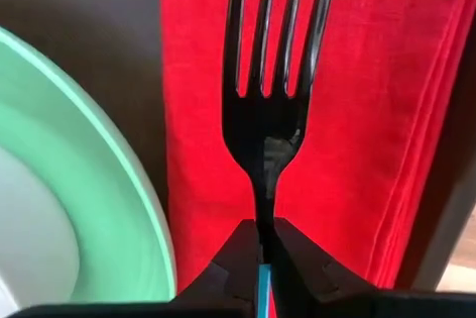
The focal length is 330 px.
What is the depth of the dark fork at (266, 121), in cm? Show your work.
Real size ~ 2.4 cm
Edge pixels: (222, 113), (304, 129)
Apparent size = sqrt((304 - 222)**2 + (129 - 113)**2) = 84 px
Distance = focal length * real size / apparent size = 330 * 2.4 / 84 = 9.4 cm
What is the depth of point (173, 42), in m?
0.14
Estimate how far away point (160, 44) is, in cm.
15.1
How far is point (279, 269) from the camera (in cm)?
8.2
